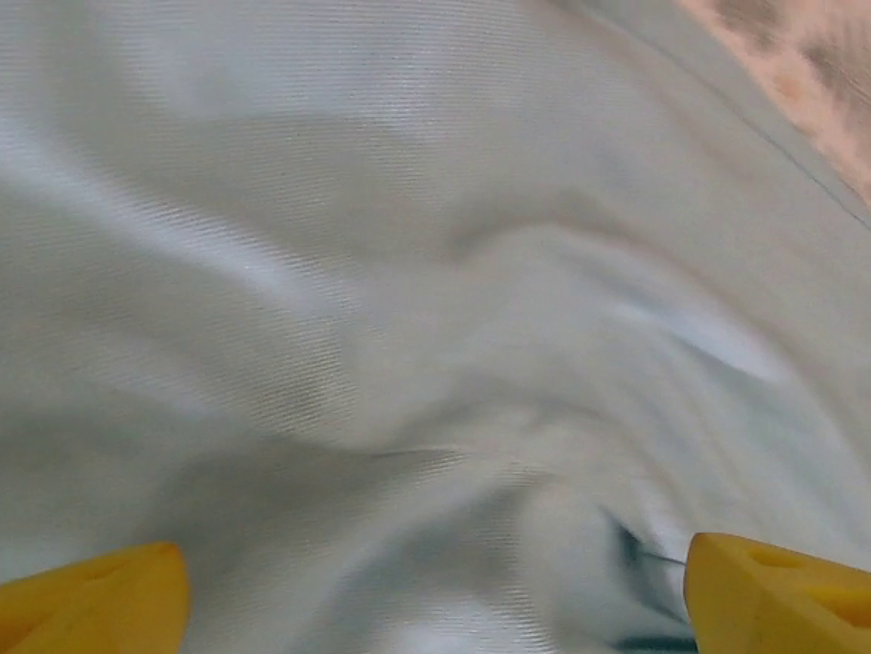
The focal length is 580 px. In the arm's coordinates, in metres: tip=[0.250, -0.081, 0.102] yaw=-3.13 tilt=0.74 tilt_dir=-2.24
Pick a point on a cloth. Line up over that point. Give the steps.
Cloth: at (420, 311)
Where the gripper would land: (282, 499)
Gap right in the image ≈ 0.047 m
Gap up in the image ≈ 0.059 m
Image right, in the arm's axes = (cos(yaw), sin(yaw)) = (cos(-3.13), sin(-3.13)) = (-1.000, -0.012)
Image up, in the arm's axes = (-sin(yaw), cos(yaw)) = (0.012, -1.000)
Move = gap right · image right + gap up · image up = 0.047 · (-1.000, -0.012) + 0.059 · (0.012, -1.000) = (-0.046, -0.060) m
New position = tip + move = (0.250, -0.081) + (-0.046, -0.060) = (0.204, -0.141) m
Length of the move = √((-0.046)² + (-0.060)²) = 0.076 m
Lined up already (within 0.02 m)? 0.076 ≥ 0.02, so no
